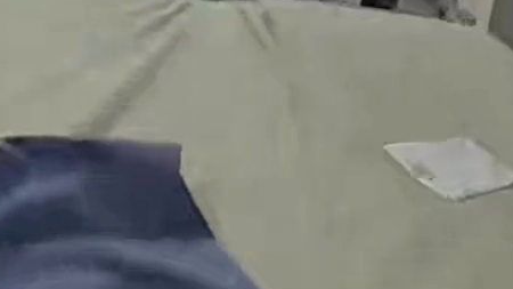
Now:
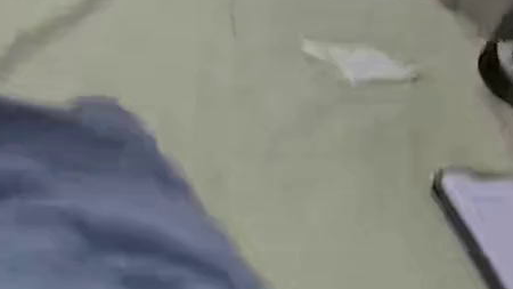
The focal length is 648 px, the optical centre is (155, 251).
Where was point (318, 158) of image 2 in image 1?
out of view
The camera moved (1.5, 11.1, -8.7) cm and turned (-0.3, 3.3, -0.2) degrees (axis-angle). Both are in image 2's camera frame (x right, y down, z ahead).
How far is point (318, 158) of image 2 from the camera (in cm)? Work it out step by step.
Same point in image 1: out of view, so can't triangulate
Depth: about 41.8 cm
